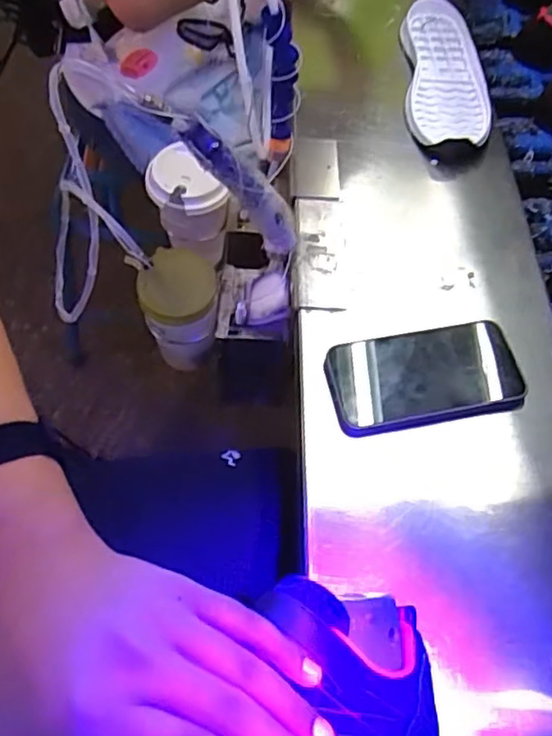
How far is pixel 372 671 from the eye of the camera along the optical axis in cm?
34.5

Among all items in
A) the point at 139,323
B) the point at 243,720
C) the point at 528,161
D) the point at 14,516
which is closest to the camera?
the point at 243,720

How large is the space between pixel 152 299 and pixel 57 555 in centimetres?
32.8

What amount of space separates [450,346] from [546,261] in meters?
0.219

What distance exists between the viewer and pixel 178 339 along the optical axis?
2.132ft

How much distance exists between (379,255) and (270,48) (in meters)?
0.221

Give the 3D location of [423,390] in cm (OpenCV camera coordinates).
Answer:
(12.5, 1.8, 52.4)

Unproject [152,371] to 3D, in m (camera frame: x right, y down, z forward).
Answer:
(-0.264, 0.003, 1.387)

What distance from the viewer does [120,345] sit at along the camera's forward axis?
4.526 ft

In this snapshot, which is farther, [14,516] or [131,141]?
[131,141]

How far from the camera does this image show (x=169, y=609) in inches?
11.70

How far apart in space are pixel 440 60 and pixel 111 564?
723 mm

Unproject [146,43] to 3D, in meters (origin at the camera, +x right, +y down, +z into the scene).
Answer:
(-0.158, -0.397, 0.752)

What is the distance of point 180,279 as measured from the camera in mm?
608

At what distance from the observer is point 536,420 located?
1.731 ft

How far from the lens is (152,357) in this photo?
54.10 inches

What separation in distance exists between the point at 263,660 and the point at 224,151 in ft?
1.208

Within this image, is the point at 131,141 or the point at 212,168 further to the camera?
the point at 131,141

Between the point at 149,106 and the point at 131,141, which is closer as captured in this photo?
the point at 149,106

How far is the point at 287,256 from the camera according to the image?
0.609 meters

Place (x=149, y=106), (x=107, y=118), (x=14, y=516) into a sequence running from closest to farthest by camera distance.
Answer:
(x=14, y=516) → (x=149, y=106) → (x=107, y=118)

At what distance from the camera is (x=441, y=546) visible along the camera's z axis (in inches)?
27.71

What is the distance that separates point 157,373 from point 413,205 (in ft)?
2.834
